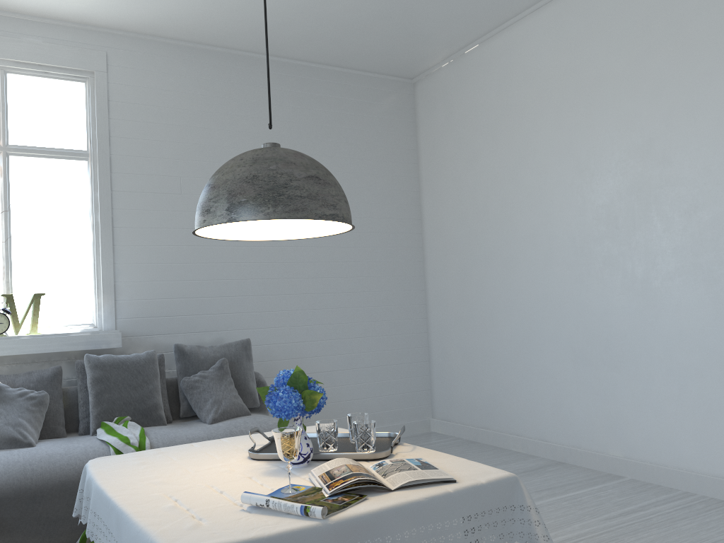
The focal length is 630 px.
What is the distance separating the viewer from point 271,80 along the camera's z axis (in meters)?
5.83

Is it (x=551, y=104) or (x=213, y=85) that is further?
(x=213, y=85)

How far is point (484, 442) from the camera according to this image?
5745mm

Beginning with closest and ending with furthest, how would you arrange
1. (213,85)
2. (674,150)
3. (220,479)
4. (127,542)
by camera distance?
(127,542) < (220,479) < (674,150) < (213,85)

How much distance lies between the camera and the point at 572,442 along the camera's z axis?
489 centimetres

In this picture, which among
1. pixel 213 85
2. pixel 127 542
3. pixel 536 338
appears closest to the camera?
pixel 127 542

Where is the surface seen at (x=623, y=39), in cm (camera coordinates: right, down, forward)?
(184, -171, 441)

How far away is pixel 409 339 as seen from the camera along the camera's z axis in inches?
252

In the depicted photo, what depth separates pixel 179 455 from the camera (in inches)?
103

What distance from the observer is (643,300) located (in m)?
4.32

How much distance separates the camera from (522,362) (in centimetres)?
534

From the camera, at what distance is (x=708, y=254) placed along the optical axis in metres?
3.91

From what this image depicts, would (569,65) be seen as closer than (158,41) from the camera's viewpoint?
Yes

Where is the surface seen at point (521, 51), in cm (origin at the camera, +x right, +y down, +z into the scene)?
(134, -195, 527)

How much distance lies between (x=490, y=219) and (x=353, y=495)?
4.14 m

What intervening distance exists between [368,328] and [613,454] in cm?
252

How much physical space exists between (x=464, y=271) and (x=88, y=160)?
3.43 m

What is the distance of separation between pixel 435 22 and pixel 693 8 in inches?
80.7

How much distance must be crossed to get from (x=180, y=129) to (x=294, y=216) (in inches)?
146

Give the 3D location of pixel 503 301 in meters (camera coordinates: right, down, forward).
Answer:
(1.24, 0.16, 5.53)

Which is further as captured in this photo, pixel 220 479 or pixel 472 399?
pixel 472 399

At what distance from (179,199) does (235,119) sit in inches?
35.8

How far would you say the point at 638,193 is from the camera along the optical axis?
434 cm
